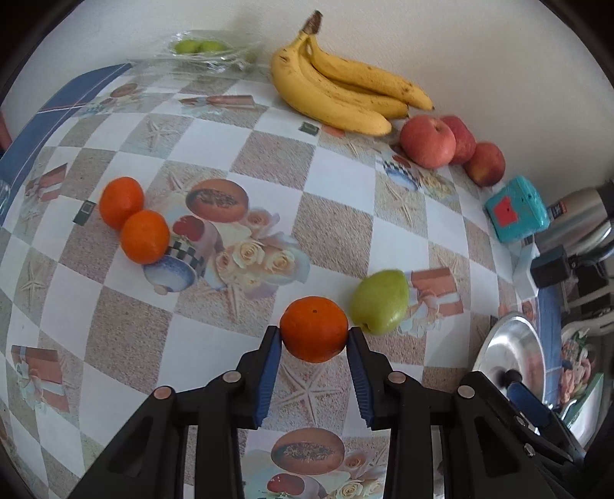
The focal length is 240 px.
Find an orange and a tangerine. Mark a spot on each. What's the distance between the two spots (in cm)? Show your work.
Orange: at (314, 324), depth ≈ 10.8 cm
Tangerine: at (122, 198), depth ≈ 11.7 cm
Difference in the image plane ≈ 15.0 cm
Depth difference = 11.7 - 10.8 = 0.9 cm
Total distance = √(difference in the image plane² + depth difference²) = √(15.0² + 0.9²) = 15.0 cm
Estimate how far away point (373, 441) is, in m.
0.139
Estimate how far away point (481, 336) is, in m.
0.199
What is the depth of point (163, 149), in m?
0.167
